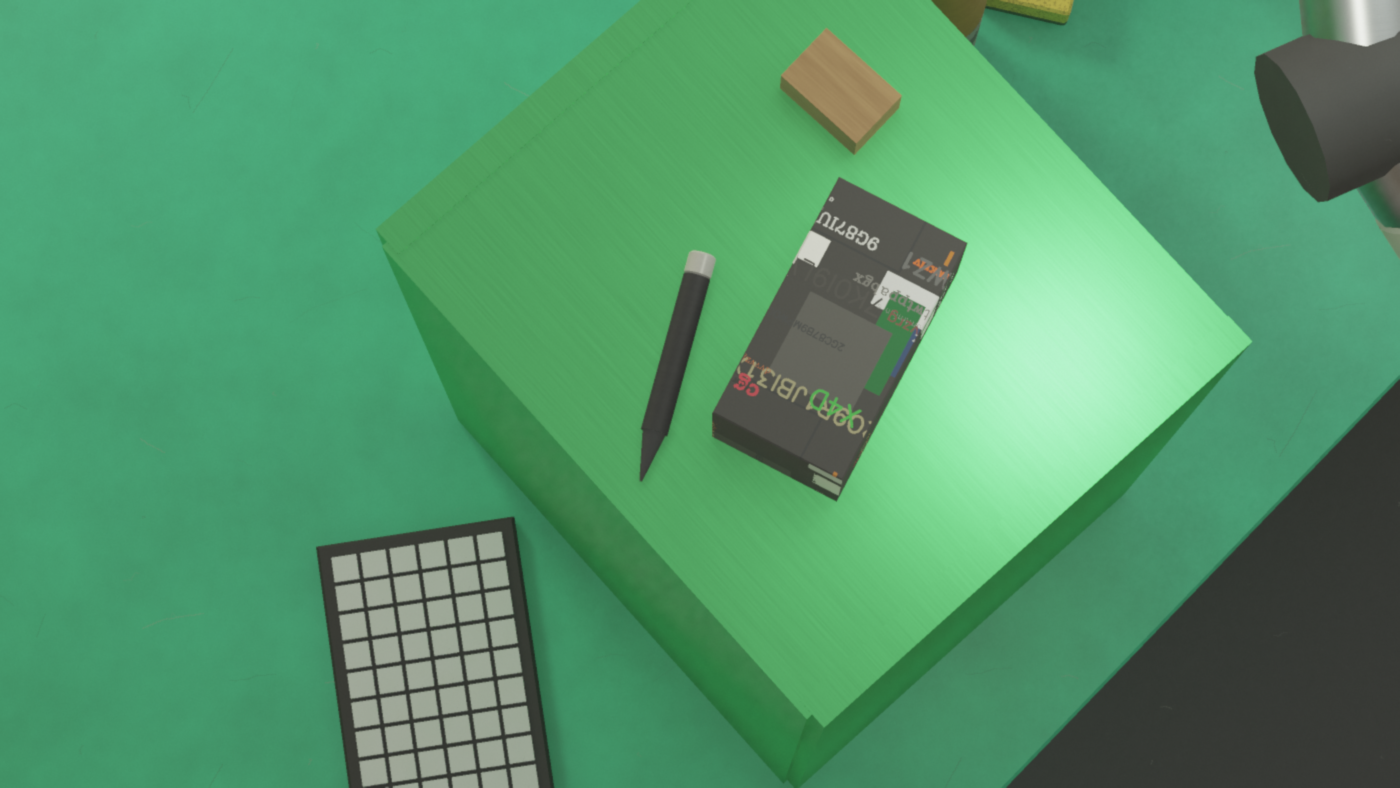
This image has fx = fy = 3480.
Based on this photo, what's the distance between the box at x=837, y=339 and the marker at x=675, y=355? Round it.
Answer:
0.1 m
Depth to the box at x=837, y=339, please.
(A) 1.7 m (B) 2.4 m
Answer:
(A)
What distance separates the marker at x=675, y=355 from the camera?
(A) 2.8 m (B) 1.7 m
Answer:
(B)
